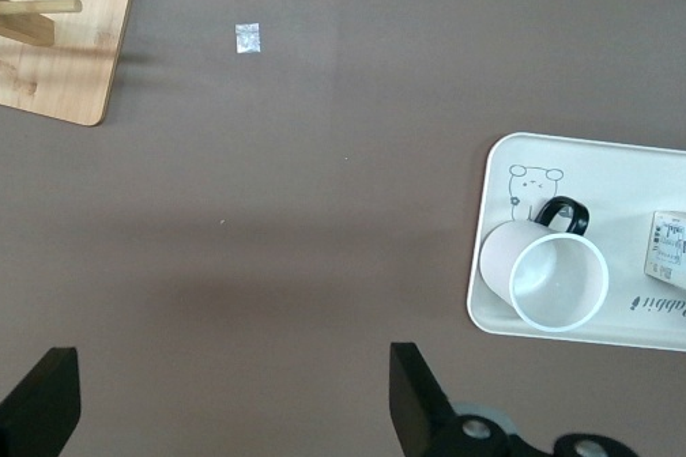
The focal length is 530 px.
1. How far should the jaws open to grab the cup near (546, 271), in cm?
9.7 centimeters
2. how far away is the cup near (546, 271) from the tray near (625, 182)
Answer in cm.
12.9 centimeters
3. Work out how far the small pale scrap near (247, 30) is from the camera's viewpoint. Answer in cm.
54.7 centimeters
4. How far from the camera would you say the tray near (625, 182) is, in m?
0.570 meters
